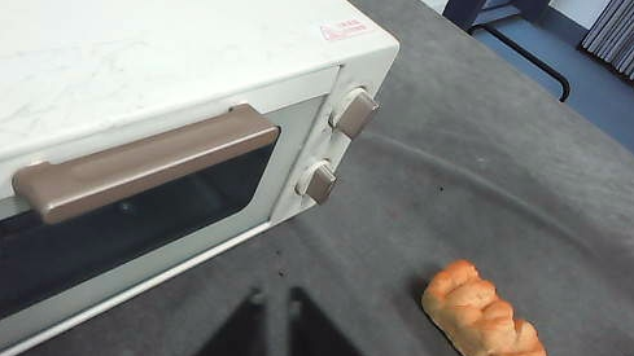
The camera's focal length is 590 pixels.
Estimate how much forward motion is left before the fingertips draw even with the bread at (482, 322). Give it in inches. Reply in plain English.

The axial distance from the jaws to the bread at (482, 322) is 11.7 inches.

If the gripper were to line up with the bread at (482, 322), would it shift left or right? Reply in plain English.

The side of the gripper that the bread at (482, 322) is on is the right.

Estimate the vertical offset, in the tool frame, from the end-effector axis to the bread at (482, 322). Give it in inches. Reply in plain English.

The up/down offset of the bread at (482, 322) from the tool axis, in the gripper's own frame, is 8.5 inches down.

